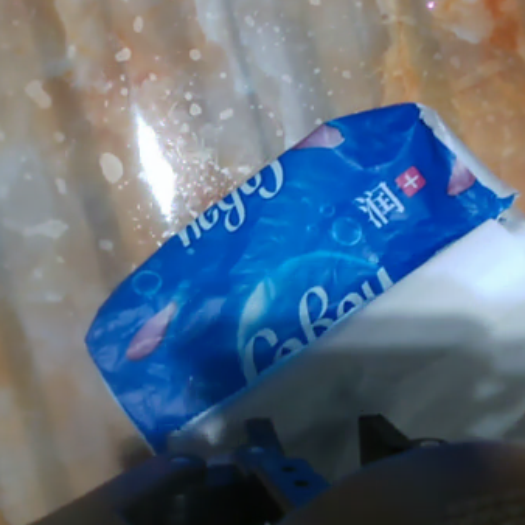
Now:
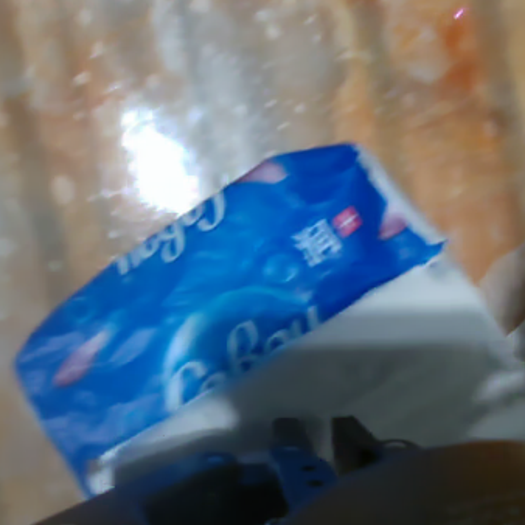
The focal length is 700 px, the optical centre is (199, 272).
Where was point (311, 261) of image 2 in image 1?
[377, 222]
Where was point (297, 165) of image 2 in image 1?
[356, 127]
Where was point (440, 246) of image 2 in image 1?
[510, 199]
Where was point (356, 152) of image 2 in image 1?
[418, 110]
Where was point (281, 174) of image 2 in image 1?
[340, 137]
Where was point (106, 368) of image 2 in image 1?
[179, 340]
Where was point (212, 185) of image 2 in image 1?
[261, 157]
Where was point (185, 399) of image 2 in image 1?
[259, 369]
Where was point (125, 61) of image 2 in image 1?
[166, 35]
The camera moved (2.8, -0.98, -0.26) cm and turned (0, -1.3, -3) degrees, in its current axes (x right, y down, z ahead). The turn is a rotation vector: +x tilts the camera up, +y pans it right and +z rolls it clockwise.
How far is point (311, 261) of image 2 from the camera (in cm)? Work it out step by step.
Same point in image 1: (377, 222)
Lens distortion: small
Corrected for the turn = (377, 222) rotated by (0, 1.3, 3) degrees = (396, 232)
Parallax in x = 396 − 311 = 85 px
Pixels from centre = 396 − 199 = 197 px
Depth = (focal length × move right − pixels from centre × move ahead) ÷ parallax = (700 × 2.8 − 197 × (-0.26)) ÷ 85 = (1960 − (-51.22)) ÷ 85 = 2011.22 ÷ 85 = 23.7 cm
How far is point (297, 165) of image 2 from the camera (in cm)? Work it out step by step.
Same point in image 1: (356, 127)
Lens distortion: small
Corrected for the turn = (356, 127) rotated by (0, 1.3, 3) degrees = (380, 135)
Parallax in x = 380 − 297 = 83 px
Pixels from centre = 380 − 199 = 181 px
Depth = (focal length × move right − pixels from centre × move ahead) ÷ parallax = (700 × 2.8 − 181 × (-0.26)) ÷ 83 = (1960 − (-47.06)) ÷ 83 = 2007.06 ÷ 83 = 24.2 cm
